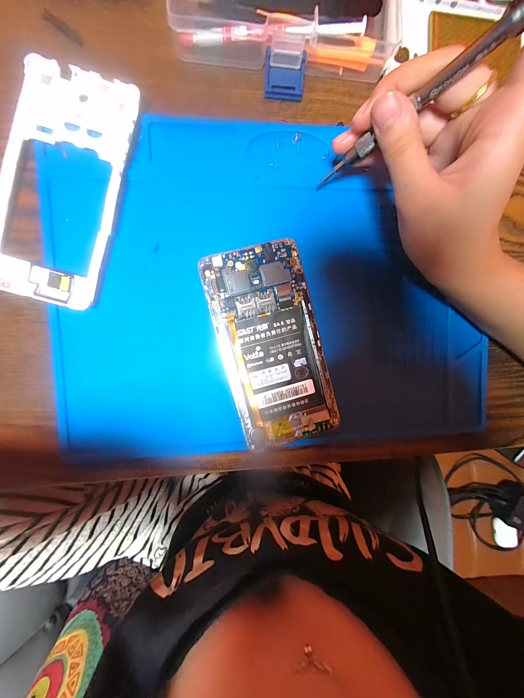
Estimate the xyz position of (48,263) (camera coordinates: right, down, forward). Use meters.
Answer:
(-0.137, -0.055, 0.168)

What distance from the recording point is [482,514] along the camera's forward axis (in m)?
0.615

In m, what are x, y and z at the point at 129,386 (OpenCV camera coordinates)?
(-0.096, 0.027, 0.190)

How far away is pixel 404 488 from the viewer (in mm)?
429

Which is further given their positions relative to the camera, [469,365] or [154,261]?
[469,365]

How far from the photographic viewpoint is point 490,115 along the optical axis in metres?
0.117

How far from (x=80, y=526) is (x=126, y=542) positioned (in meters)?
0.076

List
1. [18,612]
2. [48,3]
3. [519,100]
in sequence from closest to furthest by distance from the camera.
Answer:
[519,100], [48,3], [18,612]

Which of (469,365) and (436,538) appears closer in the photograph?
(469,365)

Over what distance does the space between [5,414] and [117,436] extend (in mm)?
73

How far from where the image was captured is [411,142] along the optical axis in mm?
131

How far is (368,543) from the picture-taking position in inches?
7.30

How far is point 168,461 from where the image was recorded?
0.191 meters

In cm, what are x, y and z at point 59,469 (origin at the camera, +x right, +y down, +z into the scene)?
(-13.8, 8.2, 17.9)

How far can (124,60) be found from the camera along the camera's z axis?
6.62 inches

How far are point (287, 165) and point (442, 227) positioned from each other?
0.361 ft

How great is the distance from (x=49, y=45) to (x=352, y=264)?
9.37 inches

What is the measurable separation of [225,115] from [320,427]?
0.754 feet

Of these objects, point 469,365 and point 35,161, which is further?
point 469,365

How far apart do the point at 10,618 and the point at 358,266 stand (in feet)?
1.911

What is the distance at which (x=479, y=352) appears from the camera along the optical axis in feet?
0.692

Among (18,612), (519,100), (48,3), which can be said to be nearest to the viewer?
(519,100)

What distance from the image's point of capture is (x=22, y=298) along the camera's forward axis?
17.1 cm
